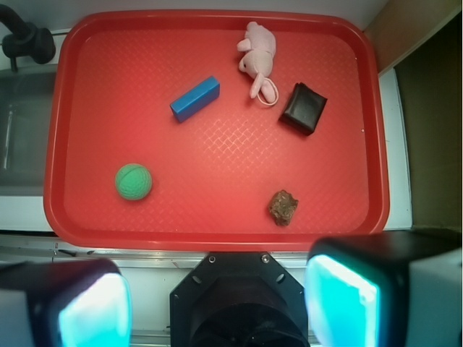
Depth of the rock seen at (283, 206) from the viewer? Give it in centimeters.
26.1cm
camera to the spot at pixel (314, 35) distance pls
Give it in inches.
12.1in
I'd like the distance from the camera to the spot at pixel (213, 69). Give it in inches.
11.7in
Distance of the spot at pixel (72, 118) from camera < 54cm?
Yes
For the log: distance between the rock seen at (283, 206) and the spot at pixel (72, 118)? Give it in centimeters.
27.5cm
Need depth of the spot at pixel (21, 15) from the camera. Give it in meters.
0.274m
